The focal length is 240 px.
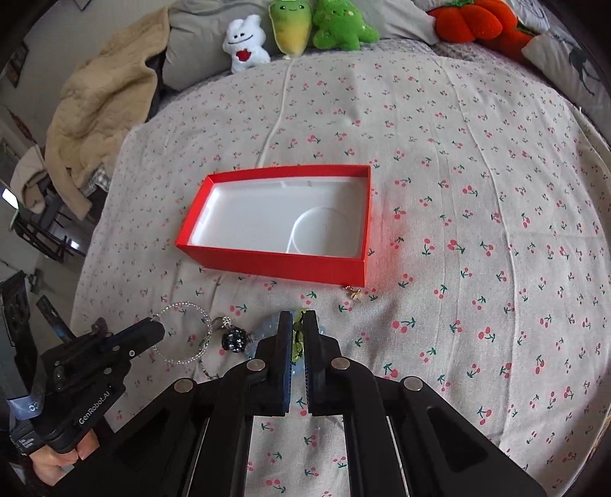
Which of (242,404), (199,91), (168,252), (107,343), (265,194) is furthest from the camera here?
(199,91)

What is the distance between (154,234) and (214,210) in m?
0.143

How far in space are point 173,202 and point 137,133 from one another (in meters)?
0.481

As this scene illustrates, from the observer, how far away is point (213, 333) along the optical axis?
220mm

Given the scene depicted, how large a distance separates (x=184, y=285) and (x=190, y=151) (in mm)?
271

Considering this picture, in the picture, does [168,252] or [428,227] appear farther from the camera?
[168,252]

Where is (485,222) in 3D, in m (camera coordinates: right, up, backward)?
(0.186, 0.036, -0.179)

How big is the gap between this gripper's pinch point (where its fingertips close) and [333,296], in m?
0.079

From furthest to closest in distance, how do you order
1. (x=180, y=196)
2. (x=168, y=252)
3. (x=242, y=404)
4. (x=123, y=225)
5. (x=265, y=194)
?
(x=123, y=225)
(x=180, y=196)
(x=168, y=252)
(x=265, y=194)
(x=242, y=404)

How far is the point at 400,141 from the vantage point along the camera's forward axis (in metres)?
0.242

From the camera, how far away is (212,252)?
203 mm

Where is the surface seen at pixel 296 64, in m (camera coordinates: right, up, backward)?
(-0.006, 0.385, -0.348)

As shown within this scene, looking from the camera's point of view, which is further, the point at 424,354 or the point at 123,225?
the point at 123,225

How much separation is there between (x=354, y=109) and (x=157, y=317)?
1.266ft

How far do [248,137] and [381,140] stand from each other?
0.681 ft

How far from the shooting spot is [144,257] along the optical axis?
29.8cm

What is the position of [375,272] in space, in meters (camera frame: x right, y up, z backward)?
(0.068, -0.012, -0.201)

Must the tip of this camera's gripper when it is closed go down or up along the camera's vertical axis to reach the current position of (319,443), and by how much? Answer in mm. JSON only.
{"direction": "down", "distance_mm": 109}

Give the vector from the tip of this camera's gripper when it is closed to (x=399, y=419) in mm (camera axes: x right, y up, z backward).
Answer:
(29, -12, 75)

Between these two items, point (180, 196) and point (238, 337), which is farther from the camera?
point (180, 196)

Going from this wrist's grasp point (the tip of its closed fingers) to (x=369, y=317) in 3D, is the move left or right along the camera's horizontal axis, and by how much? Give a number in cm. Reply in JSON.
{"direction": "right", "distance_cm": 5.7}

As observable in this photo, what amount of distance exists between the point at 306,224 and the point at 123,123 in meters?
0.912

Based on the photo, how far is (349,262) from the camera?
0.158 metres

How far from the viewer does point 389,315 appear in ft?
0.584

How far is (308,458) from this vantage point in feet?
0.452

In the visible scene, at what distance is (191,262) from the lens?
0.863 feet

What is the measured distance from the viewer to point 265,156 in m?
0.301
